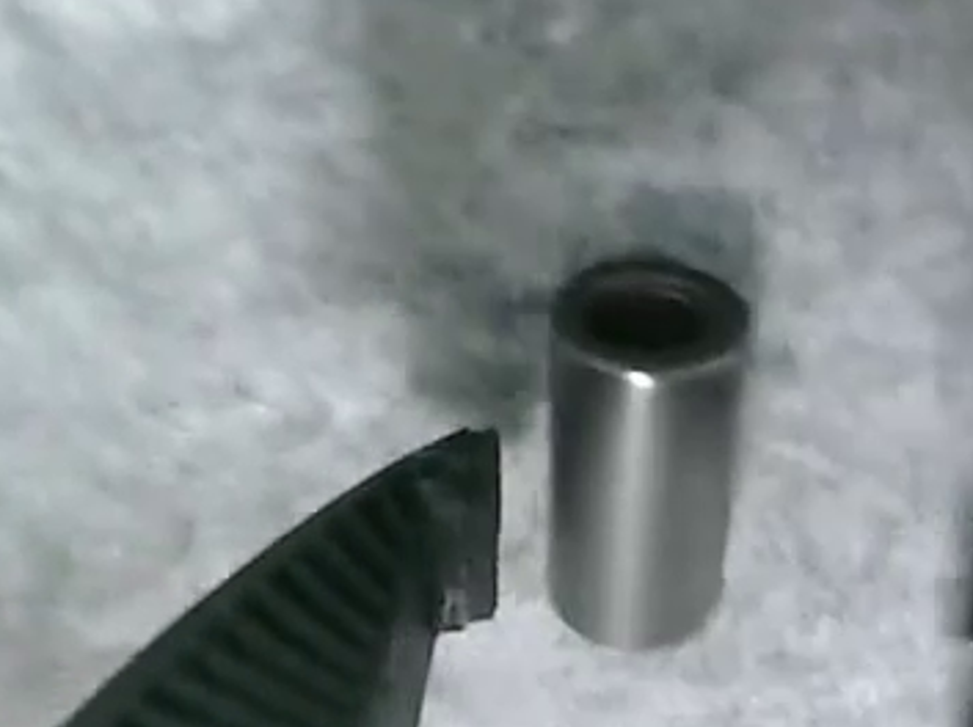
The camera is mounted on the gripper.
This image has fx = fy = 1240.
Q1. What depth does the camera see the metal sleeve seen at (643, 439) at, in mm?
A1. 108 mm.

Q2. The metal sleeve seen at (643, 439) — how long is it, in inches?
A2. Around 1.6 in, longest side.

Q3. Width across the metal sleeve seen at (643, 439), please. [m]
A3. Roughly 0.017 m.

